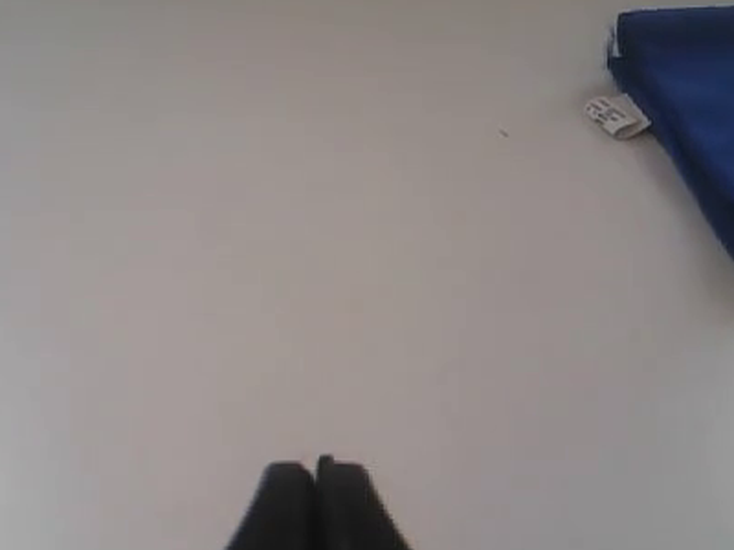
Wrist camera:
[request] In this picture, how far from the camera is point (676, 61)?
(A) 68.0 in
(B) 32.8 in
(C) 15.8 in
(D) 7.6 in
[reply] C
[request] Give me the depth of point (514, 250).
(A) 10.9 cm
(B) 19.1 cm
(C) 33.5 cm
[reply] C
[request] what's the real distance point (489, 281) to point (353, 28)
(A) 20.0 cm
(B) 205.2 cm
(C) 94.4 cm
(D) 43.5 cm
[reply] A
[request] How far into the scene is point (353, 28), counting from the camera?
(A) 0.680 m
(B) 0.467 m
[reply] B
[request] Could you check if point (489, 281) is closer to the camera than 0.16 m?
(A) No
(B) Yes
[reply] A
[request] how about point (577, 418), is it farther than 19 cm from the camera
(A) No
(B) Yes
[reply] B
